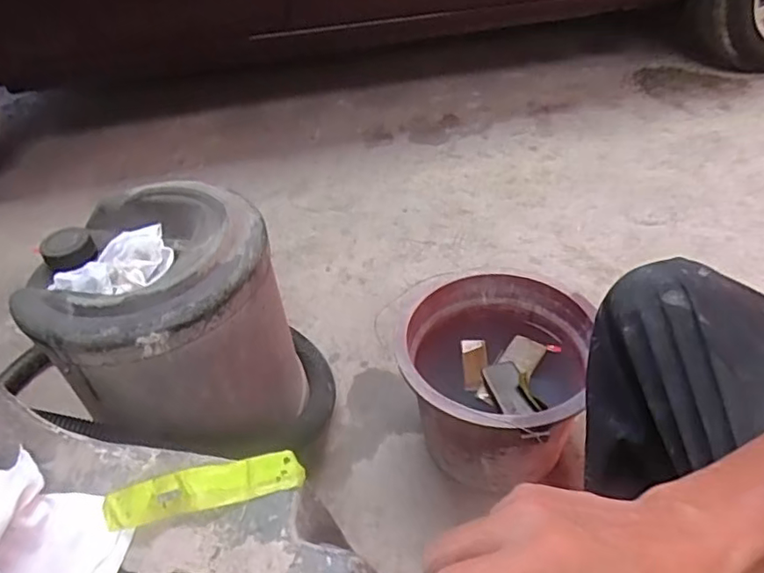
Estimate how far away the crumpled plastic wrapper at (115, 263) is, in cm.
68.1
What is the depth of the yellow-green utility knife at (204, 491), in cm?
42.1
